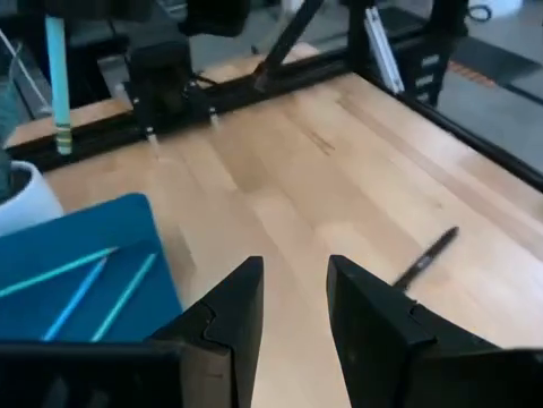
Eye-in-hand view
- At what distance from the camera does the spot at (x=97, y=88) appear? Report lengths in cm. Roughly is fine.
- 87 centimetres
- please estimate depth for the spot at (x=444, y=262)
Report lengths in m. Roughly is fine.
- 0.40 metres
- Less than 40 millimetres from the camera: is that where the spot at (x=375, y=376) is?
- no
